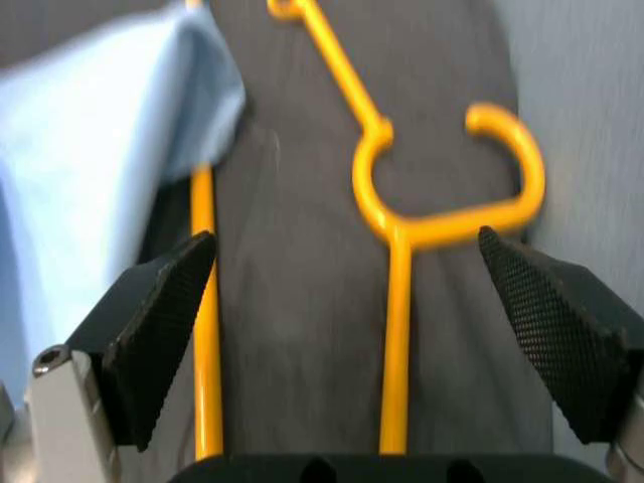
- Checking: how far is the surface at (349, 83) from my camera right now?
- 21.1 cm
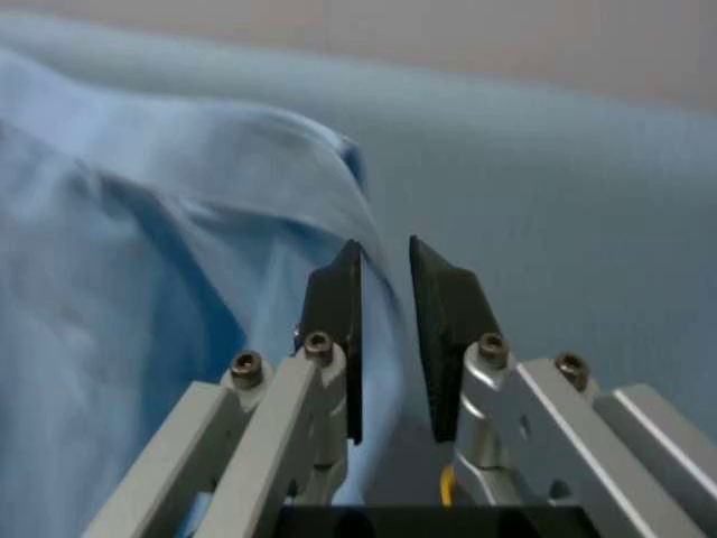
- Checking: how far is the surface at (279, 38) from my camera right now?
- 62.9 cm
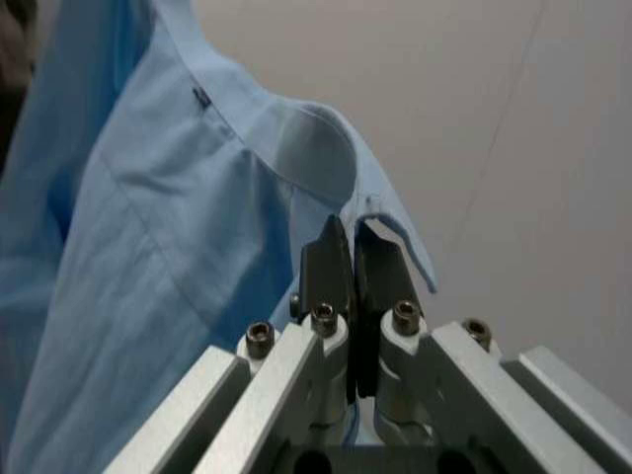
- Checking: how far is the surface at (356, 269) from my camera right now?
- 11.2 cm
